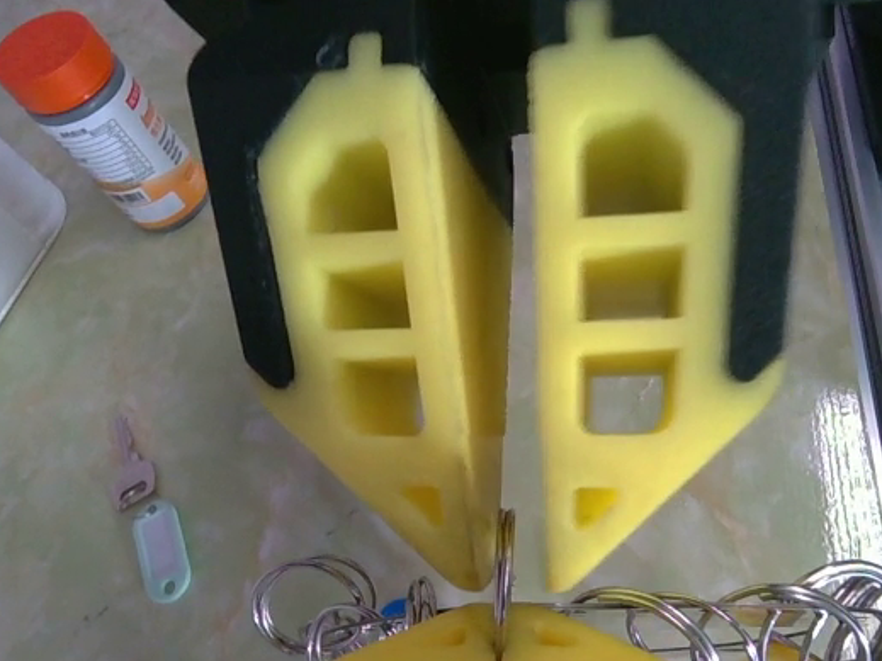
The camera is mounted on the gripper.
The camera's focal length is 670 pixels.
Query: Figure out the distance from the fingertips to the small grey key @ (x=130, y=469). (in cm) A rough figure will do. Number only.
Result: 29
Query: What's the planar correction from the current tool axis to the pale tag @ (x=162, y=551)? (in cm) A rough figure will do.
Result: 16 left, then 14 down
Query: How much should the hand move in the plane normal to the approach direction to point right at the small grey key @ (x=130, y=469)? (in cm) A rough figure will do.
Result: 18 left, then 12 down
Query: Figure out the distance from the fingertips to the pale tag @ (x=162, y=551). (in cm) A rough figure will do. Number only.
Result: 26
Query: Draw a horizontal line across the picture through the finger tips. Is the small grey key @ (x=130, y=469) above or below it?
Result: above
